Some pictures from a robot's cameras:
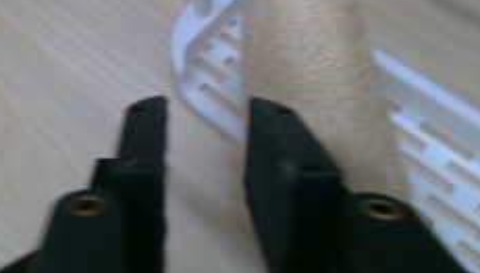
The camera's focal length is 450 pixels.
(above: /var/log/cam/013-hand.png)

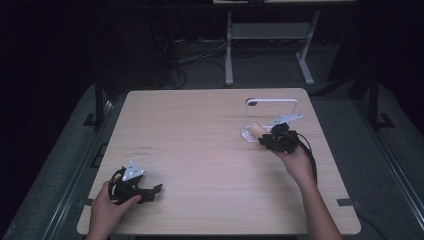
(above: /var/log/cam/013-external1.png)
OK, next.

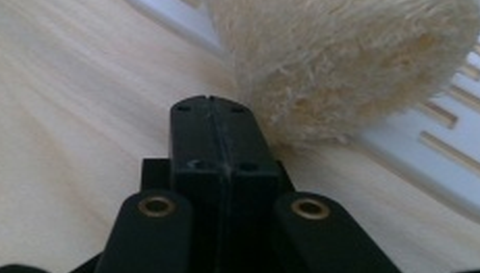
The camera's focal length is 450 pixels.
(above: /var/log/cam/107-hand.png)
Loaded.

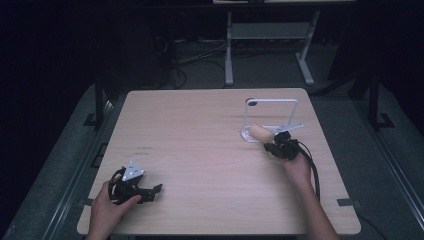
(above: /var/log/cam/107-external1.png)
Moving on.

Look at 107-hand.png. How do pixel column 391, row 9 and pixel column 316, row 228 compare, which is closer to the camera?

pixel column 316, row 228

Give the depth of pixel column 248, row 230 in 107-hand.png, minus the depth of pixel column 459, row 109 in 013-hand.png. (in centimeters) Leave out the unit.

-11.4

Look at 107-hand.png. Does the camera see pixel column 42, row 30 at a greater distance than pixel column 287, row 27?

yes

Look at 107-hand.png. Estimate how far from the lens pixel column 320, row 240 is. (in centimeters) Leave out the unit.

6.6

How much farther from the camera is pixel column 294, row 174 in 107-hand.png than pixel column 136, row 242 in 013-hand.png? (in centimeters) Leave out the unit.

4.7

